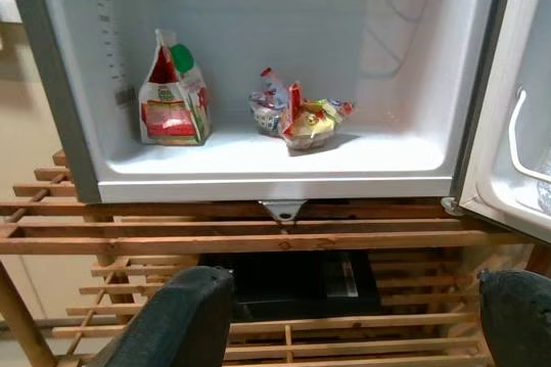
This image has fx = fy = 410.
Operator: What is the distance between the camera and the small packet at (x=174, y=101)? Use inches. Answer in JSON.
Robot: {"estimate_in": 18.2}
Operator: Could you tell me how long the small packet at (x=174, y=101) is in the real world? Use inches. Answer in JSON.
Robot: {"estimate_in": 4.8}
